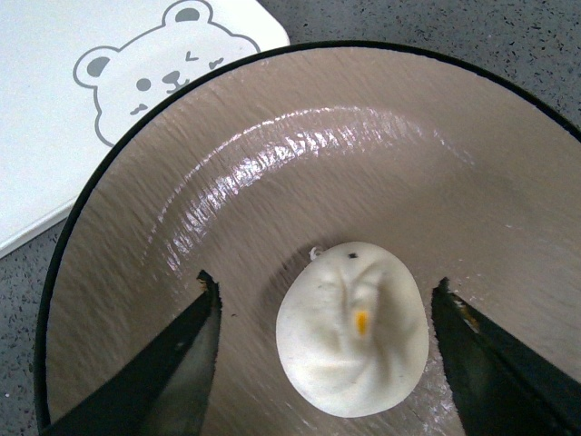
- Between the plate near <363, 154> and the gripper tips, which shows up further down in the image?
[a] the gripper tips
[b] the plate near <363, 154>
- a
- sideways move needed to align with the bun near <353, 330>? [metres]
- 0.012 m right
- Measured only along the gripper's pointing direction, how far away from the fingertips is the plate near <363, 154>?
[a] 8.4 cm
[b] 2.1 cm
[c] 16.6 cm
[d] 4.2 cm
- a
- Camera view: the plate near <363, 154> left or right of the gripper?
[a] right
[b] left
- a
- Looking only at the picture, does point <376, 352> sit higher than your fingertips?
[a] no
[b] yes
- a
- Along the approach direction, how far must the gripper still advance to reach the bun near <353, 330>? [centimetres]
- 0.8 cm
